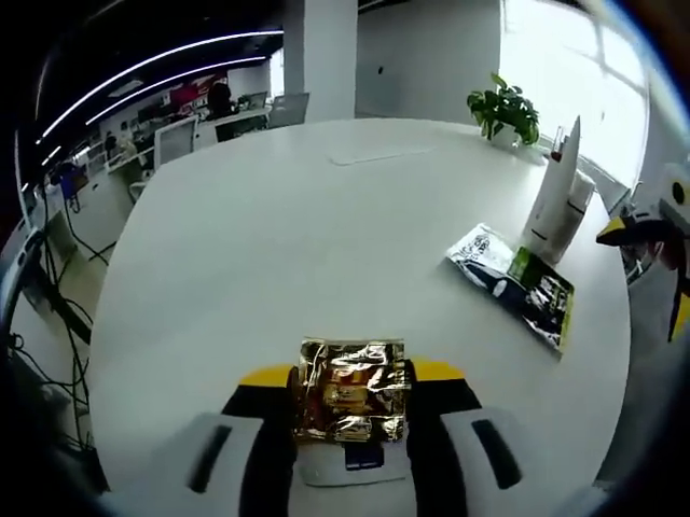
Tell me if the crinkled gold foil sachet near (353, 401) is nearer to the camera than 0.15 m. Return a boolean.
true
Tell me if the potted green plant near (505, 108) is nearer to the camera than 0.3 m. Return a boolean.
false
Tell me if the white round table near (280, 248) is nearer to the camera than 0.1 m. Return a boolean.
false
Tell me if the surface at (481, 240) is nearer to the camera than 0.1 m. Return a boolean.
false
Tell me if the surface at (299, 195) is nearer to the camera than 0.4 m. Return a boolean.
true
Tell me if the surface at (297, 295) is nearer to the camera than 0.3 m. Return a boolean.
true
